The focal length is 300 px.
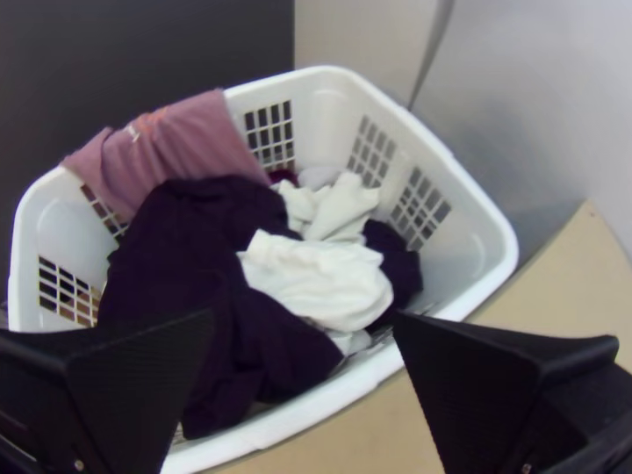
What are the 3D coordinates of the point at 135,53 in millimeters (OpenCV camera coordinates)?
(-519, -542, 650)

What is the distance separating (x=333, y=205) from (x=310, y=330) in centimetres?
22.0

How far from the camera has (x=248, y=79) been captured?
3.136ft

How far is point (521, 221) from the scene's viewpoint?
0.475 meters

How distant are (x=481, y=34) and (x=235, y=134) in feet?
1.492

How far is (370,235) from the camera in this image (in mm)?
447

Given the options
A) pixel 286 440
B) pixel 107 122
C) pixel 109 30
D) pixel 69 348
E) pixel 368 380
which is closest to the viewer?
pixel 69 348

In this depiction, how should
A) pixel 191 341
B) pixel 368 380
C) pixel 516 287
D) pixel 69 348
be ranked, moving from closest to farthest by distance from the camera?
pixel 69 348 < pixel 191 341 < pixel 368 380 < pixel 516 287

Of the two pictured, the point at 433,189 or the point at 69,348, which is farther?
the point at 433,189

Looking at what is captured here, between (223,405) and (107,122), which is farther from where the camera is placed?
(107,122)

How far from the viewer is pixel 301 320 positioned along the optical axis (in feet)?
0.878

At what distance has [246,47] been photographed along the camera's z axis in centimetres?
84.1

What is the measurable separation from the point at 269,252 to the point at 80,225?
0.313 m

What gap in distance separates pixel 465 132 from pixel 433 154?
0.822 ft

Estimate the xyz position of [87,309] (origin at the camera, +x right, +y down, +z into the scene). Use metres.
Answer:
(-0.348, 0.110, 0.356)

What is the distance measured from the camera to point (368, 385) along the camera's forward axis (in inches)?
8.16

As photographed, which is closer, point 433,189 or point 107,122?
point 433,189

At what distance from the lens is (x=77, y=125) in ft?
2.269

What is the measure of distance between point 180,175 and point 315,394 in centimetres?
36.3

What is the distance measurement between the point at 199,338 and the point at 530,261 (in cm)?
33.1

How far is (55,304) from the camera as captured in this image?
0.282 m

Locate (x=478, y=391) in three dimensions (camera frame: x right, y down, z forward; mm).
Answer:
(40, 37, 59)

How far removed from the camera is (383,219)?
47.7 centimetres
